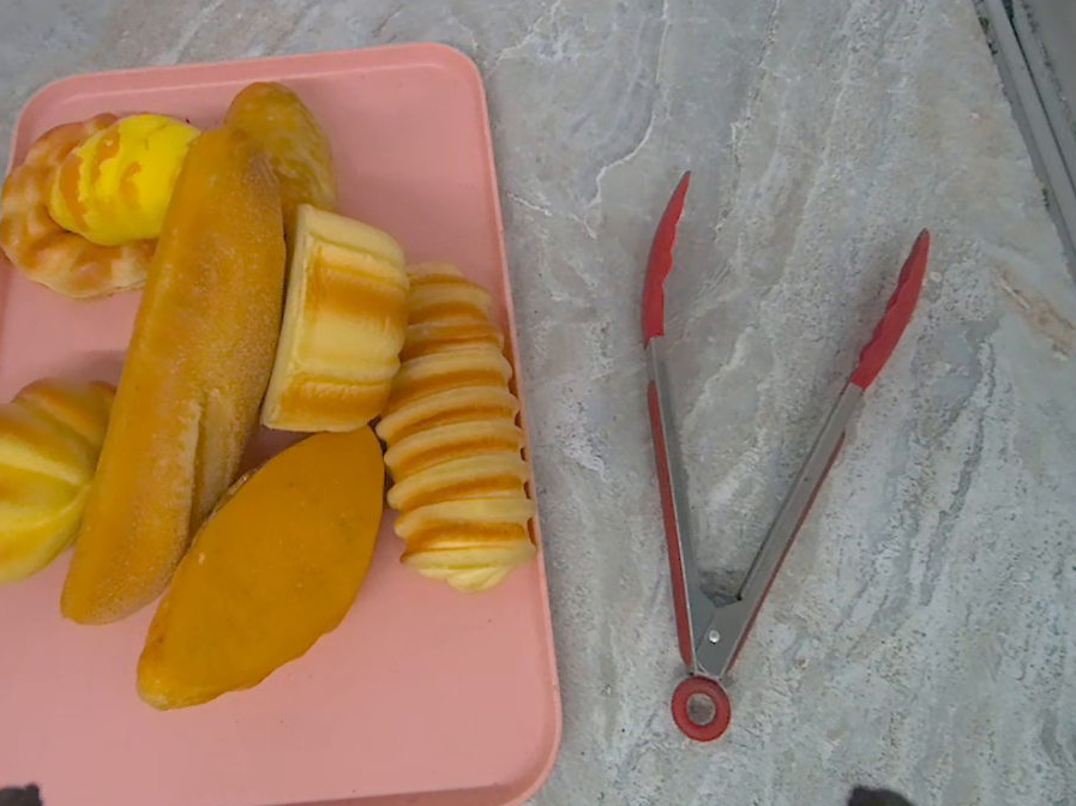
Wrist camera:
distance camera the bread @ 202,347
31.0 centimeters
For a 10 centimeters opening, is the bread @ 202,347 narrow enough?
yes
